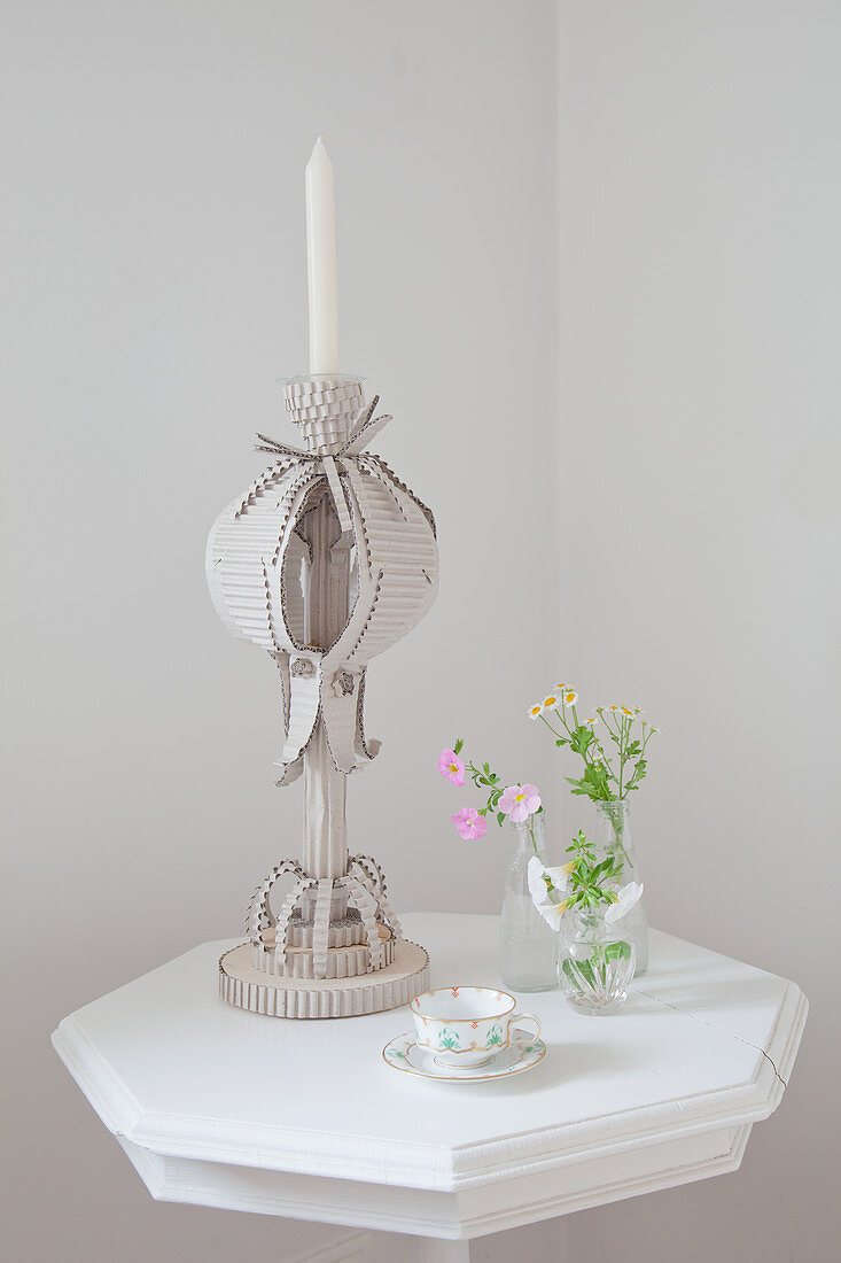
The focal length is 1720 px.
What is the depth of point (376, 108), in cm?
203.8
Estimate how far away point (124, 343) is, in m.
1.850
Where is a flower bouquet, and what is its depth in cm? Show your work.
Pixel: (605, 779)
Edges: (567, 684), (645, 968)
Span in pixels = sqrt((645 - 567)^2 + (968 - 684)^2) = 295 px
True span: about 28.4 cm
Distance from the camera = focal length * true span / span in pixels = 1720 * 28.4 / 295 = 165.6 cm
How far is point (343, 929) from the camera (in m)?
1.588
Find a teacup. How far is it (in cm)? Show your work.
Pixel: (468, 1023)
Edges: (414, 1021), (539, 1027)
Span in pixels = sqrt((539 - 414)^2 + (1027 - 1021)^2) = 125 px
True span: about 10.2 cm
Distance from the camera = focal length * true span / span in pixels = 1720 * 10.2 / 125 = 140.4 cm
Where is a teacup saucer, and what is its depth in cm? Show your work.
Pixel: (435, 1070)
Edges: (383, 1059), (540, 1060)
Span in pixels = sqrt((540 - 383)^2 + (1060 - 1059)^2) = 157 px
True span: about 13.1 cm
Distance from the camera = focal length * true span / span in pixels = 1720 * 13.1 / 157 = 143.5 cm
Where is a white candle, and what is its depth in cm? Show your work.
Pixel: (322, 263)
Edges: (320, 137), (325, 371)
Span in pixels = sqrt((325 - 320)^2 + (371 - 137)^2) = 234 px
True span: about 21.2 cm
Distance from the camera = focal length * true span / span in pixels = 1720 * 21.2 / 234 = 155.8 cm
